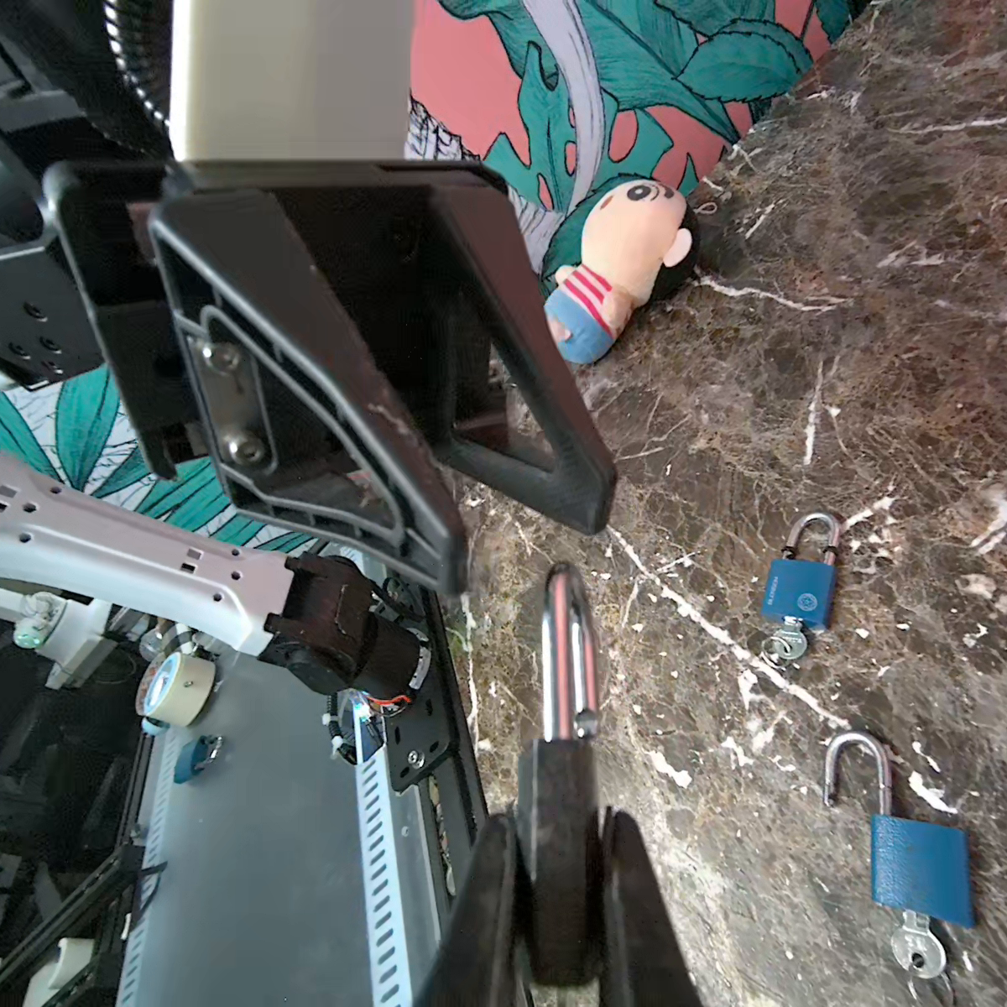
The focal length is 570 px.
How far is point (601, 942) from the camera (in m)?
0.075
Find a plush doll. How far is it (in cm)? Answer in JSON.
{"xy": [639, 236], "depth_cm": 50.7}
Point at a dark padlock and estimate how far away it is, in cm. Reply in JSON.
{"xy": [560, 841], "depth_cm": 7.8}
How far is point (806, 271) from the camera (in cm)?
46.7
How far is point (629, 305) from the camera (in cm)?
54.6
